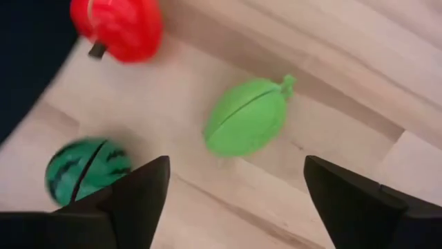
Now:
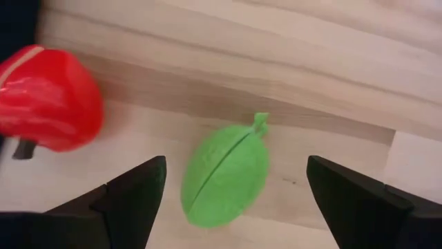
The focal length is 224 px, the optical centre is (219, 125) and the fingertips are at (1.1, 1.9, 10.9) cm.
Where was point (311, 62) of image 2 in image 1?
[349, 46]
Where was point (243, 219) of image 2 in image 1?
[248, 165]
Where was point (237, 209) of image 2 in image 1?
[246, 149]
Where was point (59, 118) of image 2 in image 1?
[129, 30]
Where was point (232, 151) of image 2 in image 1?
[256, 99]
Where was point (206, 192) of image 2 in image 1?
[224, 128]
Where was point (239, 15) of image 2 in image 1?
out of view
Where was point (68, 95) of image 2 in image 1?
[140, 15]
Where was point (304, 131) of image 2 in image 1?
[324, 107]
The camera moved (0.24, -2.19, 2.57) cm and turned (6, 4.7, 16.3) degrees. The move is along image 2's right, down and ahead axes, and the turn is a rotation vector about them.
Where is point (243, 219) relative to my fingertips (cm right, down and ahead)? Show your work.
Same point in image 1: (248, 165)
Lens distortion: small
Without the rotation = (248, 165) rotated by (-6, -4.7, -16.3) degrees = (244, 182)
Parallax in y = 182 − 219 = -37 px
Pixels from centre = 182 − 125 = 57 px
Depth = (focal length × move down − pixels from centre × move ahead) / parallax = (224 × (-2.19) − 57 × 2.57) / (-37) = (-490.56 − 146.49) / (-37) = -637.05 / (-37) = 17.2 cm
Right of the camera = (x − centre x) × depth / focal length = (243 − 219) × 17.2 / 224 = 1.8 cm
Down from the camera = (y − centre y) × depth / focal length = (219 − 125) × 17.2 / 224 = 7.2 cm
Offset = (right, down, depth) − fingertips = (1.8, 7.2, 17.2) − (1.1, 1.9, 10.9) = (0.7, 5.3, 6.3) cm
Between the fingers? no
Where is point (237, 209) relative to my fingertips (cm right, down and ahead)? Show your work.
Same point in image 1: (246, 149)
Lens distortion: small
Without the rotation = (246, 149) rotated by (-6, -4.7, -16.3) degrees = (237, 166)
Parallax in y = 166 − 209 = -43 px
Pixels from centre = 166 − 125 = 41 px
Depth = (focal length × move down − pixels from centre × move ahead) / parallax = (224 × (-2.19) − 41 × 2.57) / (-43) = (-490.56 − 105.37) / (-43) = -595.93 / (-43) = 13.9 cm
Right of the camera = (x − centre x) × depth / focal length = (237 − 219) × 13.9 / 224 = 1.1 cm
Down from the camera = (y − centre y) × depth / focal length = (209 − 125) × 13.9 / 224 = 5.2 cm
Offset = (right, down, depth) − fingertips = (1.1, 5.2, 13.9) − (1.1, 1.9, 10.9) = (0.0, 3.3, 3.0) cm
Between the fingers? no
